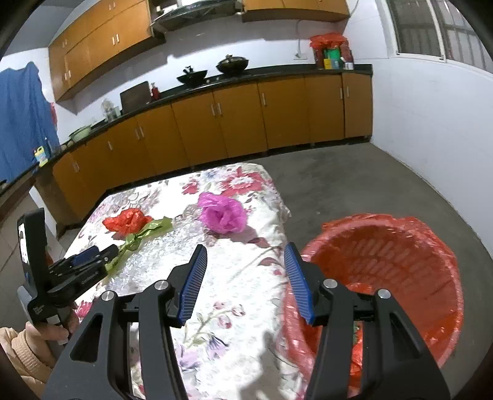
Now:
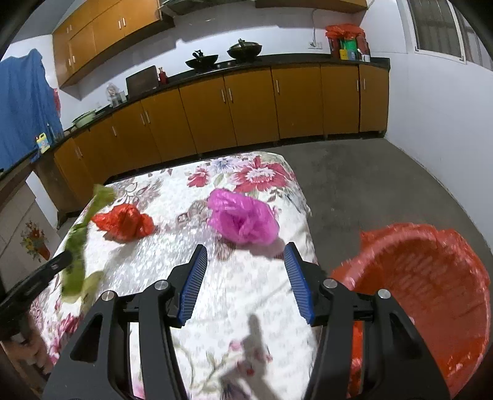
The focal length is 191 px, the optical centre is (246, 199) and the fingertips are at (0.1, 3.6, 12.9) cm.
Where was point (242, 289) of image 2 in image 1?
[224, 266]
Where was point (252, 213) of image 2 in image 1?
[227, 207]
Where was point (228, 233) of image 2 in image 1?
[213, 225]
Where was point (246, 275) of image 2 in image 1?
[226, 256]
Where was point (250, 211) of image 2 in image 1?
[226, 206]
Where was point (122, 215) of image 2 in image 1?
[129, 217]
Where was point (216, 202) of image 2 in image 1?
[202, 202]
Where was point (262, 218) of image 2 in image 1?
[236, 211]
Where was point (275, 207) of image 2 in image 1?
[251, 206]
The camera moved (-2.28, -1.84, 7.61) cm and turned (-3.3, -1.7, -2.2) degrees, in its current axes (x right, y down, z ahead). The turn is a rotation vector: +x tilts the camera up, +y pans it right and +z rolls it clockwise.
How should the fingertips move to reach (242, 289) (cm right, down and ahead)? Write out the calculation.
Same point in image 1: (224, 266)
Lens distortion: too large to triangulate
Estimated depth: about 18.7 cm
Right of the camera: about -0.3 cm
Down from the camera: about 9.6 cm
Offset = (right, down, depth) - fingertips = (-0.3, 9.6, 18.7) - (0.1, 3.6, 12.9) = (-0.4, 6.0, 5.8) cm
If I closed now, would that point be between the fingertips? no
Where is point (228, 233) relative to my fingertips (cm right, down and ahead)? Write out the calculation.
Same point in image 1: (213, 225)
Lens distortion: small
Corrected for the turn = (213, 225) rotated by (3.3, 1.7, 2.2) degrees = (218, 213)
Shift in y = 213 - 233 = -20 px
Pixels from centre = 213 - 199 = 14 px
Depth = (focal length * move down - pixels from centre * move ahead) / shift = (191 * (-1.84) - 14 * 7.61) / (-20) = (-351.44 - 106.54) / (-20) = -457.98 / (-20) = 22.9 cm
Right of the camera = (x - centre x) * depth / focal length = (228 - 246) * 22.9 / 191 = -2.2 cm
Down from the camera = (y - centre y) * depth / focal length = (233 - 199) * 22.9 / 191 = 4.1 cm
Offset = (right, down, depth) - fingertips = (-2.2, 4.1, 22.9) - (0.1, 3.6, 12.9) = (-2.3, 0.5, 10.0) cm
If I closed now, would that point be between the fingertips? no
